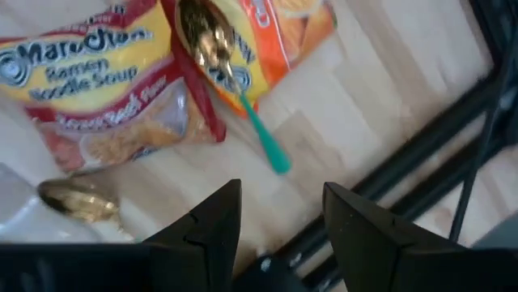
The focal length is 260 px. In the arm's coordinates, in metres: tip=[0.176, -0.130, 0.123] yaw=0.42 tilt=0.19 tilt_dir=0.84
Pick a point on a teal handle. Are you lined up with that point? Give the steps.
Teal handle: pixel (242, 96)
Where the gripper would land: (243, 125)
Gap right in the image: about -0.004 m
Gap up in the image: about 0.028 m
Image right, in the arm's axes = (cos(yaw), sin(yaw)) = (cos(0.42), sin(0.42)) = (0.913, 0.408)
Image up, in the arm's axes = (-sin(yaw), cos(yaw)) = (-0.408, 0.913)
Move = gap right * image right + gap up * image up = -0.004 * (0.913, 0.408) + 0.028 * (-0.408, 0.913) = (-0.015, 0.024) m
Goal = tip + move = (0.176, -0.130) + (-0.015, 0.024) = (0.161, -0.106) m
Length of the move = sqrt((-0.015)^2 + 0.024^2) = 0.028 m
Lined up (within 0.02 m)? 0.028 >= 0.02, so no
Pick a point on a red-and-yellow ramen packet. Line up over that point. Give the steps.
Red-and-yellow ramen packet: pixel (106, 81)
Where the gripper would land: (243, 125)
Gap right in the image: about -0.093 m
Gap up in the image: about 0.042 m
Image right, in the arm's axes = (cos(yaw), sin(yaw)) = (cos(0.42), sin(0.42)) = (0.913, 0.408)
Image up, in the arm's axes = (-sin(yaw), cos(yaw)) = (-0.408, 0.913)
Move = gap right * image right + gap up * image up = -0.093 * (0.913, 0.408) + 0.042 * (-0.408, 0.913) = (-0.102, 0.000) m
Goal = tip + move = (0.176, -0.130) + (-0.102, 0.000) = (0.074, -0.130) m
Length of the move = sqrt((-0.102)^2 + 0.000^2) = 0.102 m
Lined up to begin with (within 0.02 m)? 0.102 >= 0.02, so no
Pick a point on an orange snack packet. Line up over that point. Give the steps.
Orange snack packet: pixel (282, 23)
Where the gripper would land: (243, 125)
Gap right in the image: about 0.026 m
Gap up in the image: about 0.082 m
Image right, in the arm's axes = (cos(yaw), sin(yaw)) = (cos(0.42), sin(0.42)) = (0.913, 0.408)
Image up, in the arm's axes = (-sin(yaw), cos(yaw)) = (-0.408, 0.913)
Move = gap right * image right + gap up * image up = 0.026 * (0.913, 0.408) + 0.082 * (-0.408, 0.913) = (-0.010, 0.085) m
Goal = tip + move = (0.176, -0.130) + (-0.010, 0.085) = (0.166, -0.045) m
Length of the move = sqrt((-0.010)^2 + 0.085^2) = 0.086 m
Lined up to begin with (within 0.02 m)? 0.086 >= 0.02, so no
